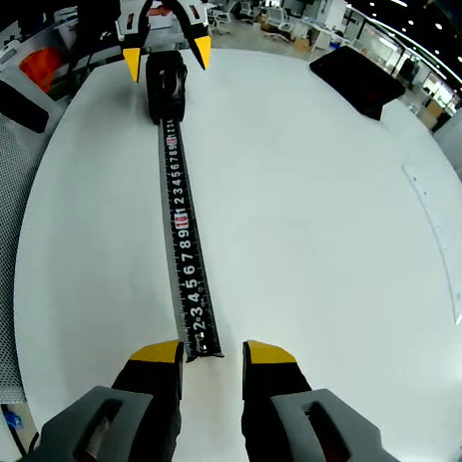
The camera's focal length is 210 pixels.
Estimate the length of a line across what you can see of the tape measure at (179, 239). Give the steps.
True size ~ 2.8 cm
Edges: (166, 242), (199, 236)
Size in pixels = sqrt((199 - 166)**2 + (242 - 236)**2) = 34 px
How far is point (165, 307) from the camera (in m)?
0.151
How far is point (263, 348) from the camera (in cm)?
9.1
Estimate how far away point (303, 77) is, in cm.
32.8
